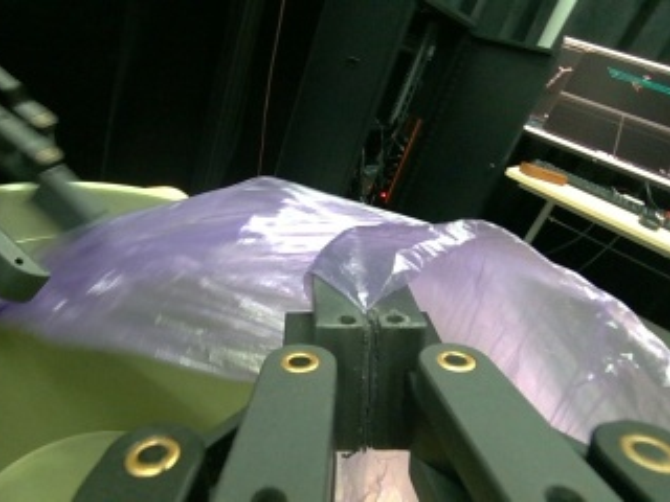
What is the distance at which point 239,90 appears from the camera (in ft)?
5.194

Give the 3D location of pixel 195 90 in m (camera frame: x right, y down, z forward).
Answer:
(-0.480, -0.552, 1.541)

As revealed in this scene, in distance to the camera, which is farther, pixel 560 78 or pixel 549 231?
pixel 549 231

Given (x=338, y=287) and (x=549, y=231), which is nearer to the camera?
(x=338, y=287)

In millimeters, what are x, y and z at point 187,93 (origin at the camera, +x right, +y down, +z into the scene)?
(-505, -540, 1527)

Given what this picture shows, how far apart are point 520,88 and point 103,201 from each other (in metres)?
1.696

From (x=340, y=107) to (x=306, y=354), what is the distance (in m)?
1.662

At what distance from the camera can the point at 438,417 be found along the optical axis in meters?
0.063

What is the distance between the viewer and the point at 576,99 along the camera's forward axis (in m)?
1.686

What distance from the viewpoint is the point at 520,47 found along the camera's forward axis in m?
1.689

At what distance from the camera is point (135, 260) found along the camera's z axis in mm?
175

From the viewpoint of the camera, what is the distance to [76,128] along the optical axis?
53.21 inches

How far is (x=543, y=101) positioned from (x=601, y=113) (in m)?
0.200

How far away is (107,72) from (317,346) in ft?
5.022

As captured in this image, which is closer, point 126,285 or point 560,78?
point 126,285

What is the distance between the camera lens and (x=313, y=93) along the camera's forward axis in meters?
1.672

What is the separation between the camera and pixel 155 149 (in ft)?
5.113
